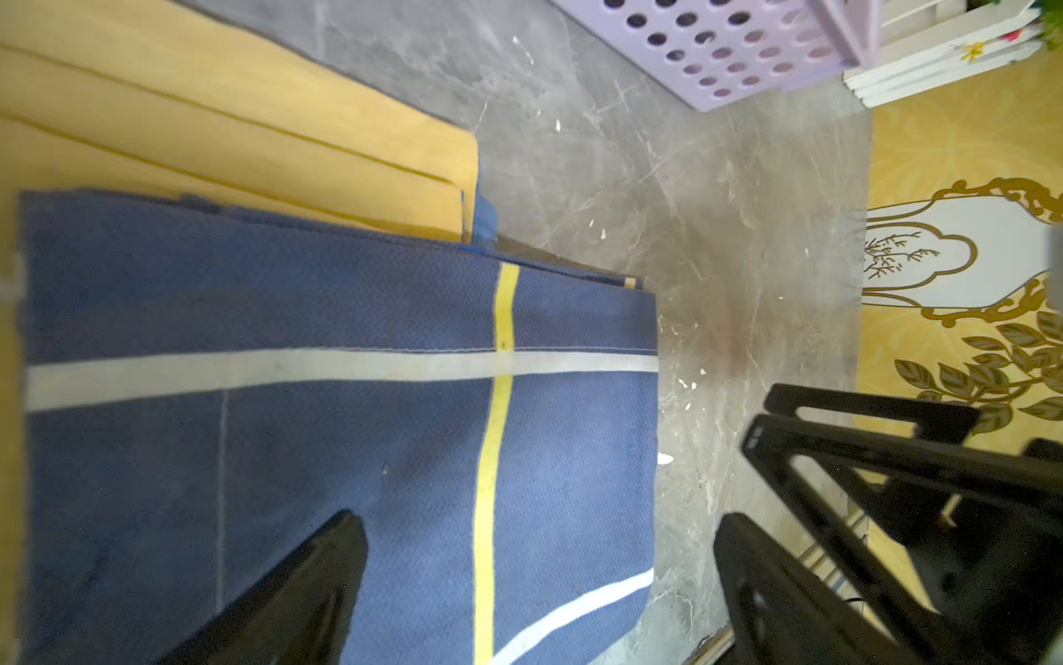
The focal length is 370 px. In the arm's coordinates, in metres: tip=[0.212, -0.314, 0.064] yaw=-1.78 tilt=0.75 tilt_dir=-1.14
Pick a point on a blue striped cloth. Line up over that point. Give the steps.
Blue striped cloth: pixel (274, 370)
Spot straight below the gripper: (460, 472)
Offset right in the image ~ -0.052 m
Offset up in the image ~ 0.039 m
Image right, in the arm's axes = (cos(yaw), sin(yaw)) = (cos(-1.78), sin(-1.78)) = (-0.208, -0.978)
Image up, in the arm's axes = (-sin(yaw), cos(yaw)) = (0.978, -0.208)
Move = offset right * image right + offset up * image up = -0.052 * (-0.208, -0.978) + 0.039 * (0.978, -0.208) = (0.049, 0.043) m
Target = tip + move = (0.212, -0.314) + (0.049, 0.043) = (0.261, -0.271) m
Length of the move = sqrt(0.049**2 + 0.043**2) = 0.065 m
Already lined up (within 0.02 m)? 0.065 >= 0.02, so no
